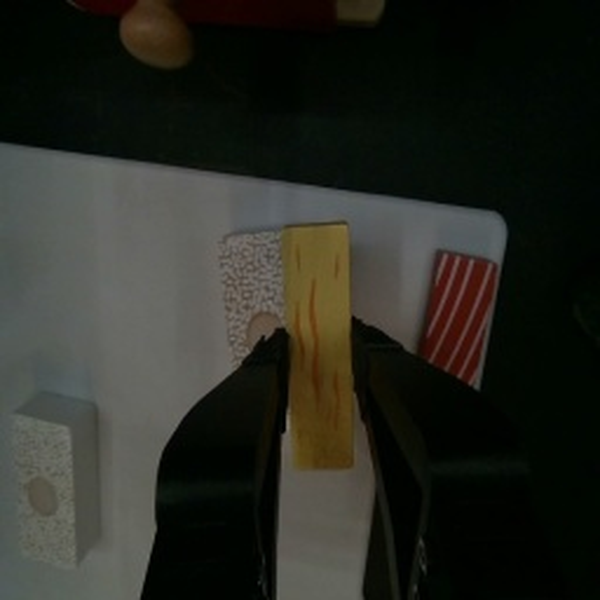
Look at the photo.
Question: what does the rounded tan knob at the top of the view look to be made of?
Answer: Wood, by the look of it

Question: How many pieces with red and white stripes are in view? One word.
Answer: One

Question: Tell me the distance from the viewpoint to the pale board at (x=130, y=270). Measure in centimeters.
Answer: Approximately 18.6 cm.

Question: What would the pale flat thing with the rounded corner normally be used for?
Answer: It's normally used as a flat surface to put things on, like a board or tray.

